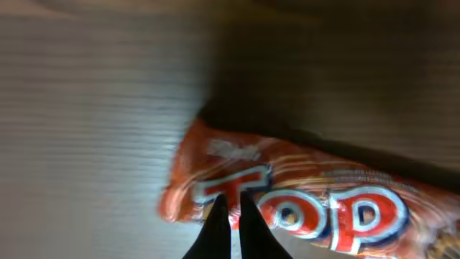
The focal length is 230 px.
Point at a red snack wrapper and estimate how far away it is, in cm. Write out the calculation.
Pixel: (366, 213)
Endpoints: (308, 239), (324, 152)
Apparent size = sqrt((324 - 308)^2 + (239 - 152)^2) = 88 px
Real size ≈ 4.0 cm
Depth = focal length * real size / apparent size = 230 * 4.0 / 88 = 10.5 cm
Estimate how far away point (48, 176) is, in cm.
12.8
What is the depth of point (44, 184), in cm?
13.0
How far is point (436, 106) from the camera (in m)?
0.105
